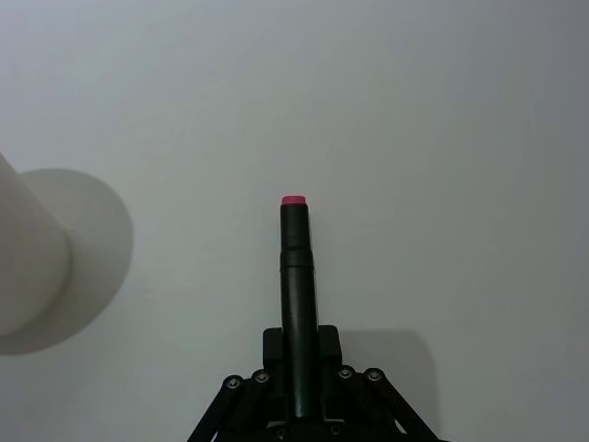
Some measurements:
[INFO] range to the black marker seen at <295, 280>: 165 millimetres
[INFO] viewer distance to the spot at pixel <573, 92>: 279 millimetres
[INFO] the spot at pixel <239, 409> distance to camera: 129 millimetres
